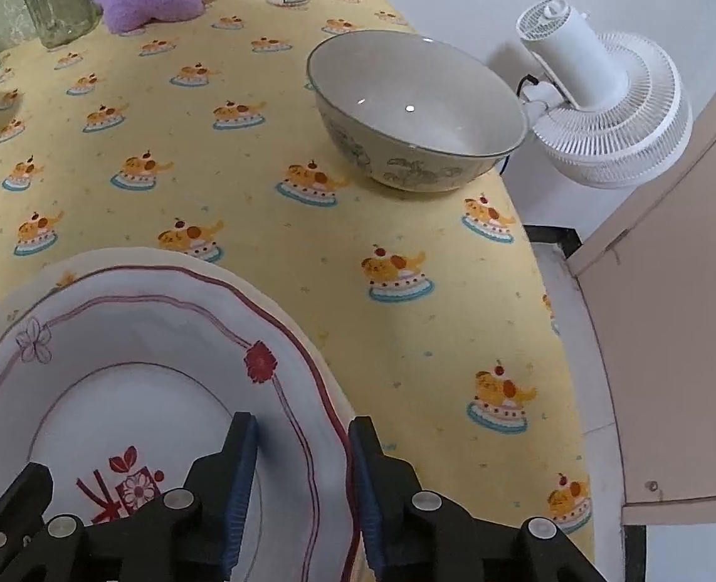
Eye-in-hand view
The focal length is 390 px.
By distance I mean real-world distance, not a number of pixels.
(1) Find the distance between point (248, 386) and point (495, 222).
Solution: 194 millimeters
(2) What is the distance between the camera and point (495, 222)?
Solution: 245 millimeters
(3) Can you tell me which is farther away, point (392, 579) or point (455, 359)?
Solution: Point (455, 359)
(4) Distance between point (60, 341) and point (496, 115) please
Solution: 256 millimeters
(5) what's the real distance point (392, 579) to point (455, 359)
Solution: 141 millimeters
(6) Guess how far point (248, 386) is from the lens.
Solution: 121 millimeters
